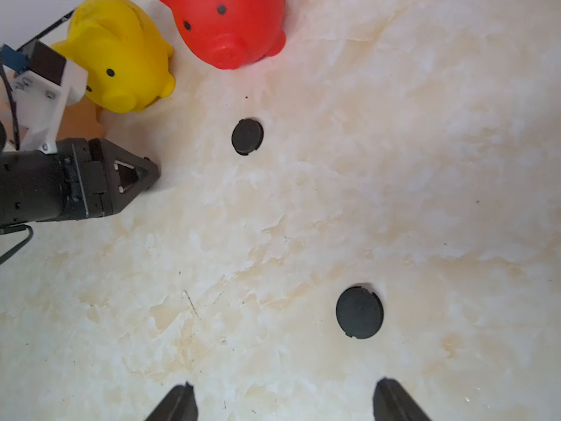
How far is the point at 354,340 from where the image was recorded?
235 mm

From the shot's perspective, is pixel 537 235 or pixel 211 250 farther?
pixel 211 250

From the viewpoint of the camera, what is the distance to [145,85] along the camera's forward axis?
0.360 m

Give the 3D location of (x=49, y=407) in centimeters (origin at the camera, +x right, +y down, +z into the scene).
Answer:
(-27.6, 22.0, 36.9)

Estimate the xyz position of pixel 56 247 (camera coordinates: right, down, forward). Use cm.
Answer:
(-31.2, 4.9, 43.8)

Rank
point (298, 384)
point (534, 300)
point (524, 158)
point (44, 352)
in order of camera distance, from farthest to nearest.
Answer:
point (44, 352) > point (298, 384) > point (524, 158) > point (534, 300)

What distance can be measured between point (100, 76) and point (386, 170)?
304 mm

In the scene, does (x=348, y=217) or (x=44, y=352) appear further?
(x=44, y=352)

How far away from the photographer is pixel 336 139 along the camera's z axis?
284 millimetres

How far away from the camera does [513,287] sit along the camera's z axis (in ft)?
0.657

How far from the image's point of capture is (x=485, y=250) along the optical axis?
0.212m

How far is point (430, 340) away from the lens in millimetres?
213

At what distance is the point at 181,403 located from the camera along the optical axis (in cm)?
8.3

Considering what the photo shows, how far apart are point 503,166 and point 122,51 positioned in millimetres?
361

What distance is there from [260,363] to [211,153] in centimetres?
20.8

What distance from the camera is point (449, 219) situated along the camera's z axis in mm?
227

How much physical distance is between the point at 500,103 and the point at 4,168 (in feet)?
1.244

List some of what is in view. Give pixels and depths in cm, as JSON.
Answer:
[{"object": "red pig", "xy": [229, 12], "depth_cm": 27.1}]
